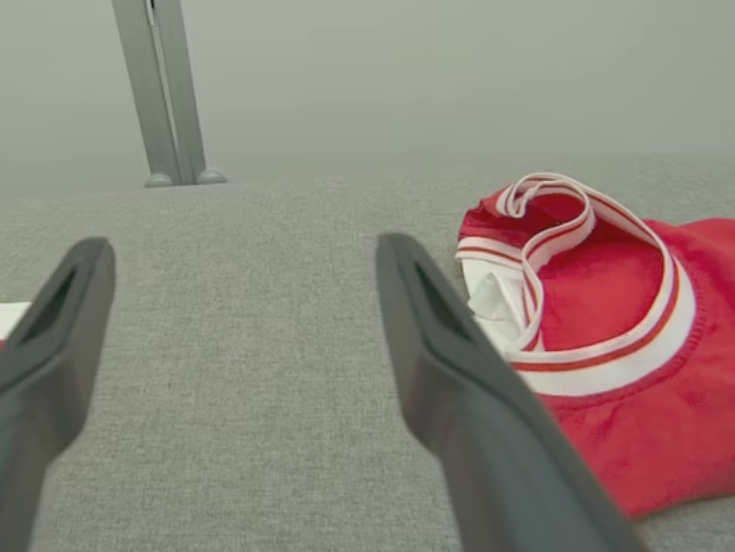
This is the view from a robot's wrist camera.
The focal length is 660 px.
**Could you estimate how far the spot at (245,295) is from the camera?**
38.1 cm

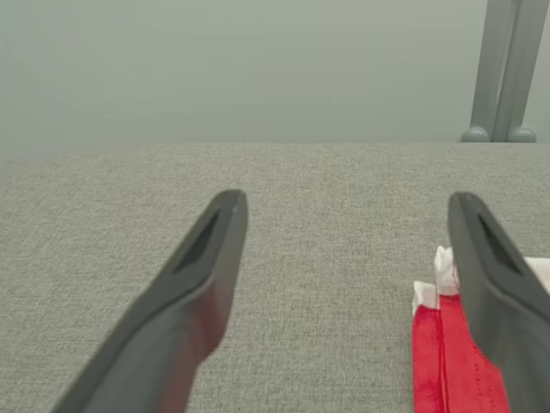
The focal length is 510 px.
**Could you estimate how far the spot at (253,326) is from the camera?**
24.9 cm

